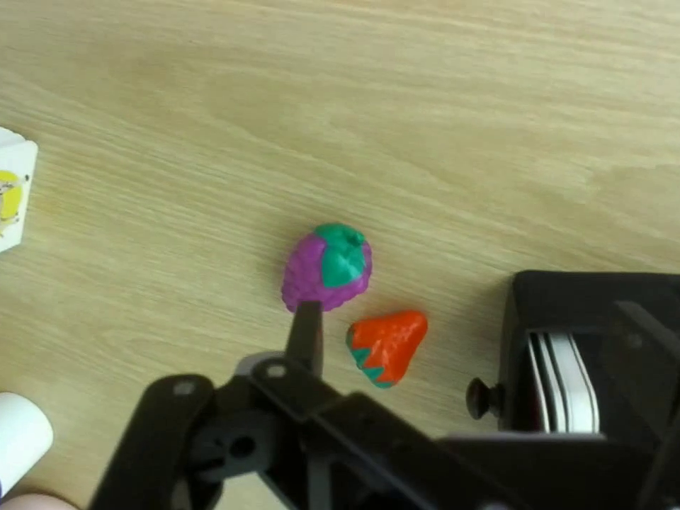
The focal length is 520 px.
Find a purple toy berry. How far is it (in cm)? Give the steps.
Pixel: (307, 276)
Edges: (325, 223), (327, 310)
Span in the image = √((327 − 325)² + (310 − 223)²) = 87 px
Physical span ≈ 5.2 cm
Distance = focal length × physical span ÷ span in the image = 520 × 5.2 ÷ 87 = 31.1 cm
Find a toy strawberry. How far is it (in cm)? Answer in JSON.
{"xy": [388, 346], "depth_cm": 31.0}
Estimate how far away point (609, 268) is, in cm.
29.9
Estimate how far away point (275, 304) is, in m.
0.357
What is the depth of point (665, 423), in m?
0.129
